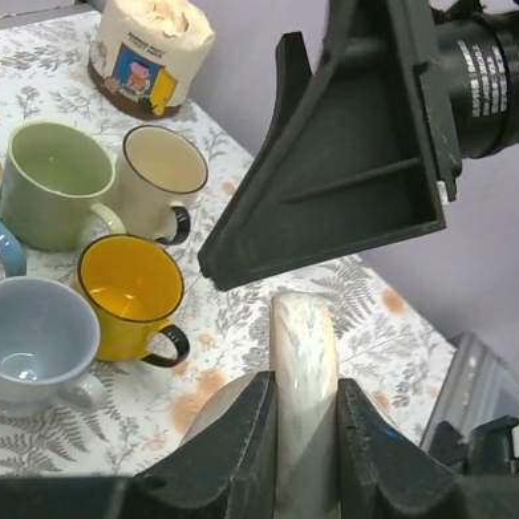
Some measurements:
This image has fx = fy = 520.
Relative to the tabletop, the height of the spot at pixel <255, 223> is 0.334 m.
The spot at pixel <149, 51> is 0.092 m above the tabletop.
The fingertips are 0.337 m off the tabletop.
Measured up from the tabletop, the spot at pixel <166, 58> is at 0.093 m.
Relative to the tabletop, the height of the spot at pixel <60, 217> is 0.058 m.
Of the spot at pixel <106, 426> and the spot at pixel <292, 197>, the spot at pixel <292, 197> is higher.
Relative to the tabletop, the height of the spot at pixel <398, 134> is 0.373 m.
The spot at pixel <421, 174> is 0.373 m above the tabletop.
